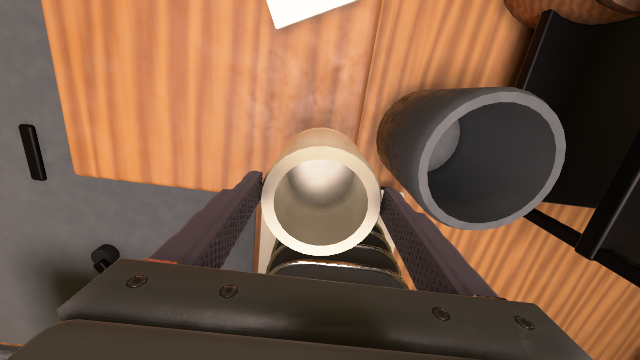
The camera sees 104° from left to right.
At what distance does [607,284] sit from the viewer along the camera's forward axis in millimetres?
1181

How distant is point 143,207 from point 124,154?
2.103 ft

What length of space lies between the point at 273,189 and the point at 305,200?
3.89 inches

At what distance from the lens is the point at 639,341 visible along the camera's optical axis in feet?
4.262

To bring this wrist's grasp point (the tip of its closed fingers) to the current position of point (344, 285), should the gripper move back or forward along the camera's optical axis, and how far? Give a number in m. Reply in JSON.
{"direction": "back", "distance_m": 0.133}

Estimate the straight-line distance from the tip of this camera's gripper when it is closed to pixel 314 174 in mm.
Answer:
77

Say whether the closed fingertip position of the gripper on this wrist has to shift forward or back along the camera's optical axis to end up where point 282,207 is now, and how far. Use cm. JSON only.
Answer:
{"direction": "forward", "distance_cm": 2.3}

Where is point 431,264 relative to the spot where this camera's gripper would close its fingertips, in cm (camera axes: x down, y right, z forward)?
(2.8, 5.0, -9.2)

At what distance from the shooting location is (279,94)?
0.471 metres

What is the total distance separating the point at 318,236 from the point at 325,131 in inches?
3.97

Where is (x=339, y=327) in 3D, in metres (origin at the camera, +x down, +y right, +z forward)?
(0.036, 0.005, 0.061)

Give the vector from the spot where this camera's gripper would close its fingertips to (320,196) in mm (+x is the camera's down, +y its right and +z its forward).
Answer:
(8, -1, 83)

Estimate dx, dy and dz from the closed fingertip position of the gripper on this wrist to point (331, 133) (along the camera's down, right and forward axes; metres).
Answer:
(-0.055, 0.009, 0.034)

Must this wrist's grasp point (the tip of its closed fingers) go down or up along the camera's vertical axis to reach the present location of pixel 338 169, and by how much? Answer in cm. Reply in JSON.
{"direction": "up", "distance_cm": 2.2}

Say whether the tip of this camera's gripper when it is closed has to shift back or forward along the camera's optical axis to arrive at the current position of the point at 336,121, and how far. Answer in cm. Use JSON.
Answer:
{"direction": "forward", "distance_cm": 27.9}

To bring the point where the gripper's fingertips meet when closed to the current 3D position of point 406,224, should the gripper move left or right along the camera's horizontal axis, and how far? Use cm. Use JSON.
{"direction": "right", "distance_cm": 5.0}

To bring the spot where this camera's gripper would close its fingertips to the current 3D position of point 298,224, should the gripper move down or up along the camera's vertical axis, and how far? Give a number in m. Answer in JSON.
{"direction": "down", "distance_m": 0.031}

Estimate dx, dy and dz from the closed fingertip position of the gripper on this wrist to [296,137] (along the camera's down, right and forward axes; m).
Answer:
(-0.053, -0.025, 0.043)

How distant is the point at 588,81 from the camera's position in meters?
0.743

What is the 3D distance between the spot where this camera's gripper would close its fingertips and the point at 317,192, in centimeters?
8.2
